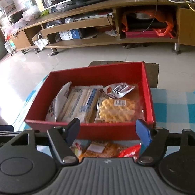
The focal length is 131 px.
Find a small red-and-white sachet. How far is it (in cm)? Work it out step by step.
Position in the image: (120, 89)
Edges: (104, 93), (134, 88)
Size in pixels = √((134 − 104)² + (93 − 88)²) = 30 px
True size ≈ 7.9 cm
Distance from the camera = focal length × true size ÷ size in pixels = 131 × 7.9 ÷ 30 = 34.5 cm
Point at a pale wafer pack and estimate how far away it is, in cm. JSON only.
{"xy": [80, 104], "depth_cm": 32.6}
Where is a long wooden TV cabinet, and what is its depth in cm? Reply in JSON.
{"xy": [141, 40], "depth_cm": 80.8}
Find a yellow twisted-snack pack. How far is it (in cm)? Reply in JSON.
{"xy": [116, 110], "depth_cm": 28.2}
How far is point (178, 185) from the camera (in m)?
0.035
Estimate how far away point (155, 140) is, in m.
0.075
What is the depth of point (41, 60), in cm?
122.7
